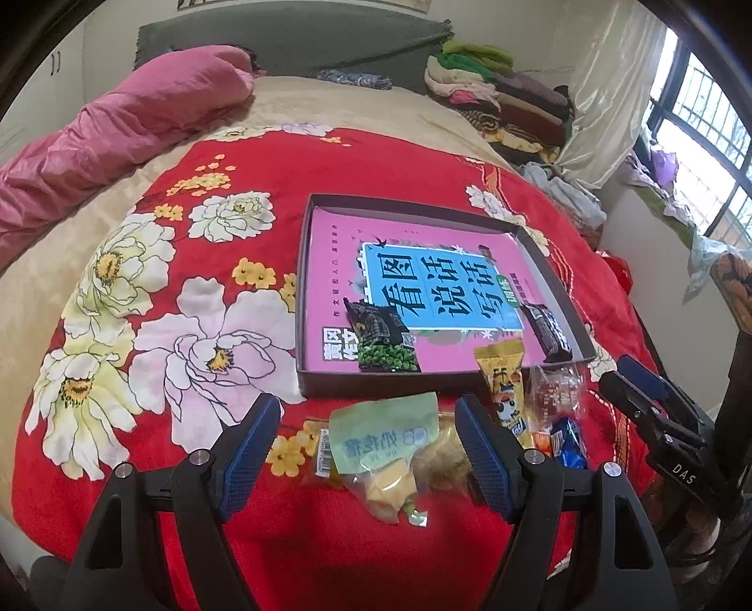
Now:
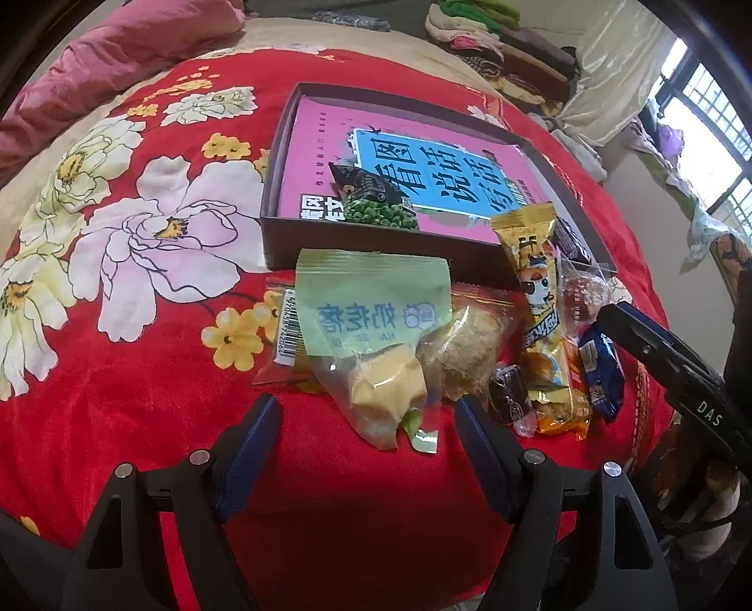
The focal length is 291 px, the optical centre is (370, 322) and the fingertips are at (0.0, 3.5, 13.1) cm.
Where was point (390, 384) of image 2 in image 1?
[393, 489]
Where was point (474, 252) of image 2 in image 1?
[459, 377]
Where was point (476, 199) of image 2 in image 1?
[469, 310]
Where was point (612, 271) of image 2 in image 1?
[589, 359]
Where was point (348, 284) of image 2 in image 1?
[364, 423]
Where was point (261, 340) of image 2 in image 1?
[303, 456]
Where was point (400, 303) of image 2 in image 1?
[400, 429]
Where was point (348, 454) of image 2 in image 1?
[363, 526]
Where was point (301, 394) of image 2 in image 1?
[331, 489]
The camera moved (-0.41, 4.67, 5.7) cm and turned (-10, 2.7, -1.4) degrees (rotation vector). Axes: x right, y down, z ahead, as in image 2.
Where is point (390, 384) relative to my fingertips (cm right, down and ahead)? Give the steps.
Same point in image 1: (393, 489)
Lens distortion: too large to triangulate
Depth by eye ~ 10.7 cm
Right of the camera = (x - centre x) * depth / focal length = (390 - 370) * 10.7 / 291 = 0.7 cm
Down from the camera = (y - centre y) * depth / focal length = (384 - 322) * 10.7 / 291 = 2.3 cm
From the fingertips = (right, down, depth) - fingertips = (0.7, 2.3, 10.7) - (0.0, 3.5, 13.1) = (0.7, -1.2, -2.4) cm
Between the fingers? maybe
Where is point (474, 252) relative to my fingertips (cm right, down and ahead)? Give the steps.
Same point in image 1: (459, 377)
Lens distortion: too large to triangulate
Depth by eye ~ 15.8 cm
Right of the camera ~ 6.1 cm
Down from the camera ~ -4.1 cm
From the fingertips = (right, down, depth) - fingertips = (6.1, -4.1, 15.8) - (0.0, 3.5, 13.1) = (6.1, -7.6, 2.7) cm
Between the fingers? no
